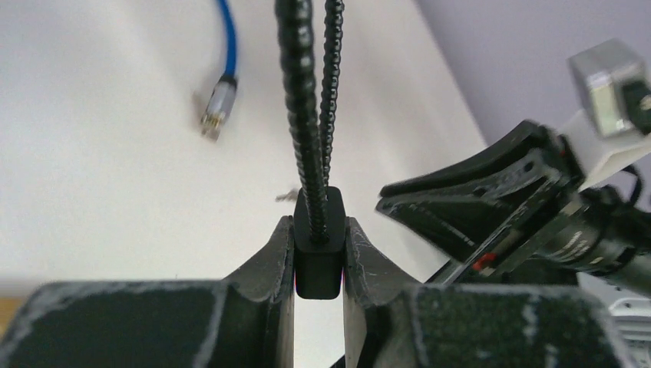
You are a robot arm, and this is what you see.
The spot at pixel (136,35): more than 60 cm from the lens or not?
no
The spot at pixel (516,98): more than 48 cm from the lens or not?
yes
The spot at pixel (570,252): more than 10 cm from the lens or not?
yes
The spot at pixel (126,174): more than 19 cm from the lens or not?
yes
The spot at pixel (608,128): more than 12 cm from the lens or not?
yes
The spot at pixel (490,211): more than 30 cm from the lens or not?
no
